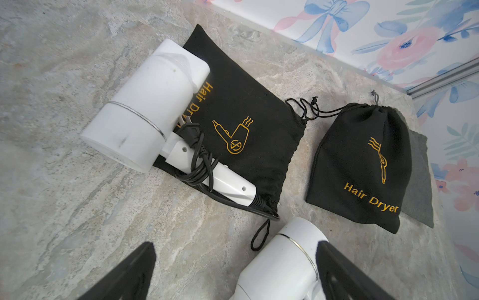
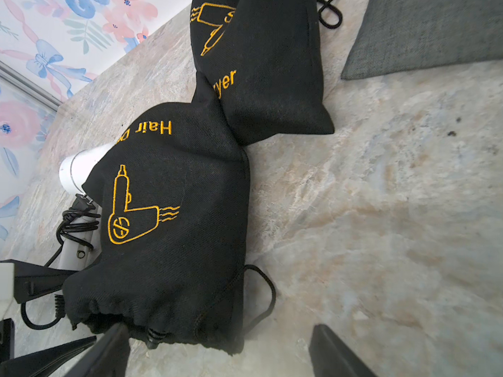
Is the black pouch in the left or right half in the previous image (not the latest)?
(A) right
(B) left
A
